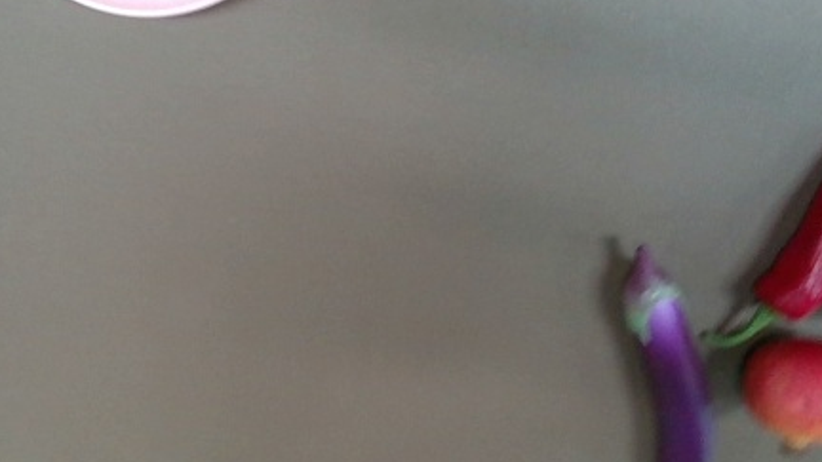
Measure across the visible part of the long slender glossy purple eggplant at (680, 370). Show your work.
True size ≈ 3.8 cm
Edge pixels: (649, 377), (703, 366)
Size in the image = √((703 − 649)² + (377 − 366)²) = 55 px
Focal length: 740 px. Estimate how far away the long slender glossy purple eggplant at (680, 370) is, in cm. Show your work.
Distance = focal length × true size / size in the image = 740 × 3.8 / 55 = 51.1 cm
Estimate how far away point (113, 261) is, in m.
0.51
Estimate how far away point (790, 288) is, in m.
0.51
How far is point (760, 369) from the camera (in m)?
0.54
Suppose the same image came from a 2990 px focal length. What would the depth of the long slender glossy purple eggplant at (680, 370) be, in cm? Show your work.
Distance = focal length × true size / size in the image = 2990 × 3.8 / 55 = 206.6 cm
